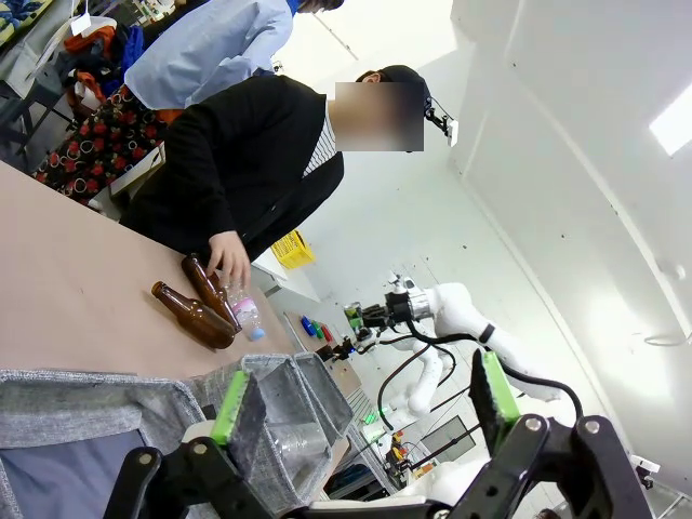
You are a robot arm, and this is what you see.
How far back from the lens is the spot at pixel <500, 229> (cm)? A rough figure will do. Seen from the camera, the spot at pixel <500, 229> lies at a depth of 362 cm.
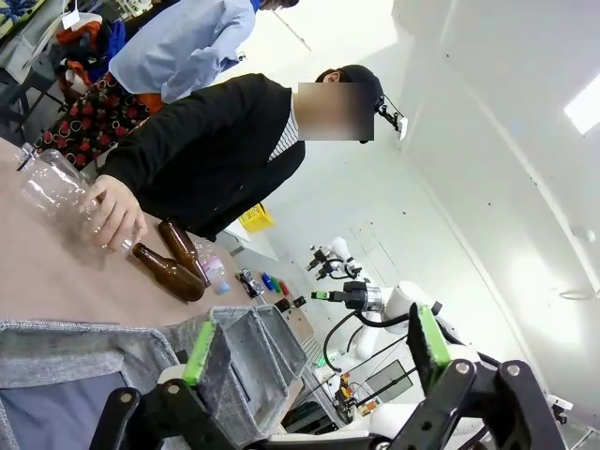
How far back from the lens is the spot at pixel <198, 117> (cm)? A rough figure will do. Seen from the camera, the spot at pixel <198, 117> lies at a depth of 72 cm.
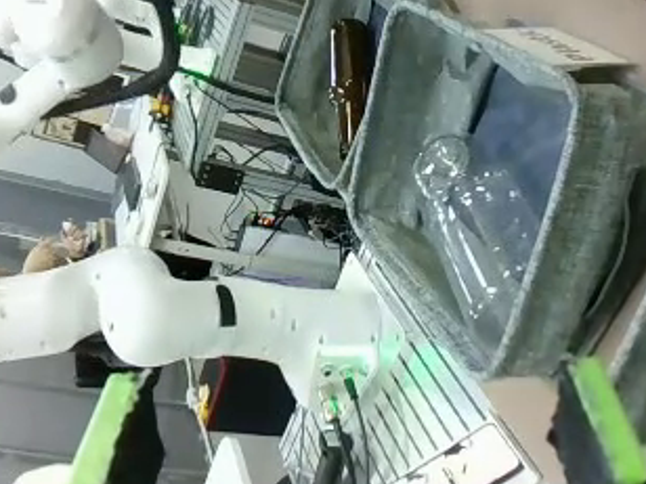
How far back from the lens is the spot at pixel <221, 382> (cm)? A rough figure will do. Seen from the camera, the spot at pixel <221, 382> lies at a depth of 227 cm.
